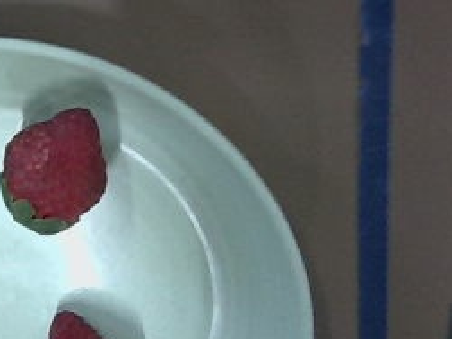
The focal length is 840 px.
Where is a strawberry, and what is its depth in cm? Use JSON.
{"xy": [54, 178], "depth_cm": 23.8}
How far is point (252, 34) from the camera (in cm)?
24.7
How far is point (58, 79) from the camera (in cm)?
24.4
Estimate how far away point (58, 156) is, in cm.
23.5
